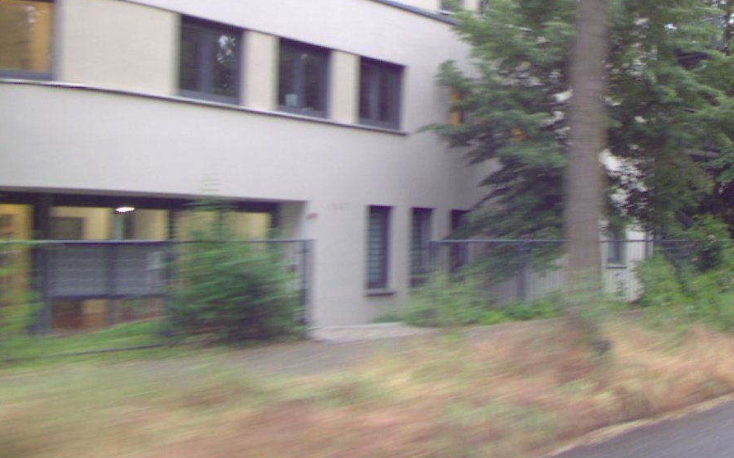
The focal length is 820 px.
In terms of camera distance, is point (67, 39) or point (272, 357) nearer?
point (272, 357)

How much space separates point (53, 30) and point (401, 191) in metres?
7.32

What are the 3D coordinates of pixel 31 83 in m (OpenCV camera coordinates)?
(-4.91, -2.05, 12.04)

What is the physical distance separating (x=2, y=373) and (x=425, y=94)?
11334 millimetres

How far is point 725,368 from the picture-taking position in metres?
8.05

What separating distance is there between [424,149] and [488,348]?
30.4 feet

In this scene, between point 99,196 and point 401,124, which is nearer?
point 99,196

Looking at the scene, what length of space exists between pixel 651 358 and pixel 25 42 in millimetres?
12799

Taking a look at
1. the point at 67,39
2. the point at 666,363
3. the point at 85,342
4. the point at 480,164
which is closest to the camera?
the point at 666,363

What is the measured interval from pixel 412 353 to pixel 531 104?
29.5 ft

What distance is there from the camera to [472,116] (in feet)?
50.6

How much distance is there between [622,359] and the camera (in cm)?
779

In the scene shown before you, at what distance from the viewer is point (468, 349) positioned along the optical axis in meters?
8.57

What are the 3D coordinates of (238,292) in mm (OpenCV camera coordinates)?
(-1487, 702, 9433)

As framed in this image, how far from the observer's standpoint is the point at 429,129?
57.1ft

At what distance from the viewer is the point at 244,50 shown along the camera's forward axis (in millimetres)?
14251

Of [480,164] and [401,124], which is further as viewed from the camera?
[480,164]

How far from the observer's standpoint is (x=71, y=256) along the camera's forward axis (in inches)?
555

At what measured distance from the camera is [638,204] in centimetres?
1681

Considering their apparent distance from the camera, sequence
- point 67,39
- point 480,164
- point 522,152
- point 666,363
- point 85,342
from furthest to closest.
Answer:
point 480,164 > point 522,152 > point 67,39 > point 85,342 > point 666,363

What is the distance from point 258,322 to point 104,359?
2.33 meters

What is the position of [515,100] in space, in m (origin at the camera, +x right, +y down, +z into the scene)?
(2.60, -2.16, 14.23)

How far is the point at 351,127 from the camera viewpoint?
52.1 feet
